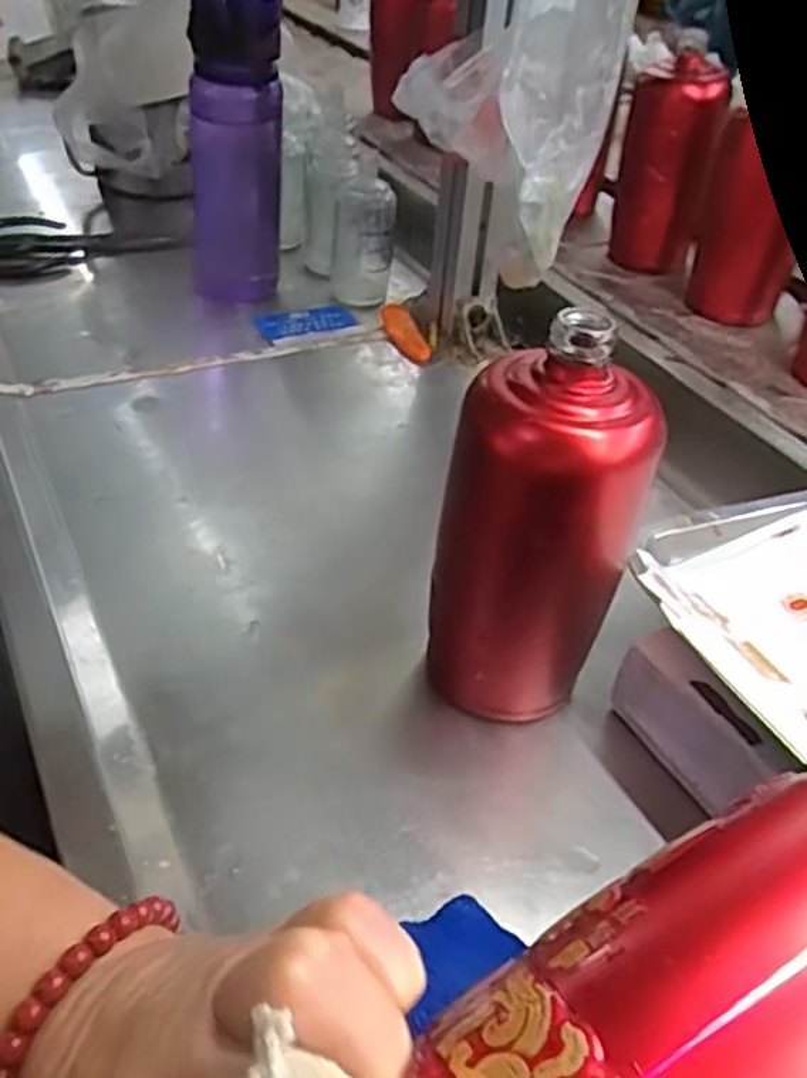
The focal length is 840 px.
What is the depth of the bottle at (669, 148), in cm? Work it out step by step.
Edges: (694, 49), (644, 274)
Real span ≈ 20.4 cm
Apparent span = √((694 - 644)² + (274 - 49)²) = 230 px
Depth = focal length × real span / apparent span = 840 × 20.4 / 230 = 74.5 cm
